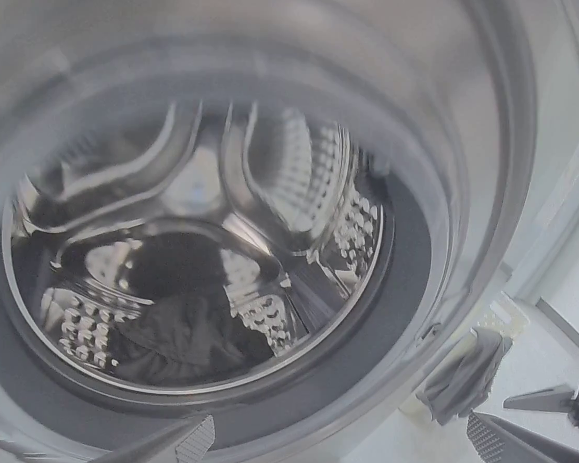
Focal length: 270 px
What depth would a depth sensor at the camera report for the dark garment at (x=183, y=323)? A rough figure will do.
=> ~37 cm
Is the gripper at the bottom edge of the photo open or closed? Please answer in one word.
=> Open
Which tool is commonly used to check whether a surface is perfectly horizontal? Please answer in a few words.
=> A spirit level
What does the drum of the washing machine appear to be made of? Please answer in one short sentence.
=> The drum appears to be made of polished metal.
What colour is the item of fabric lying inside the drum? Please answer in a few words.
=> Black or very dark grey
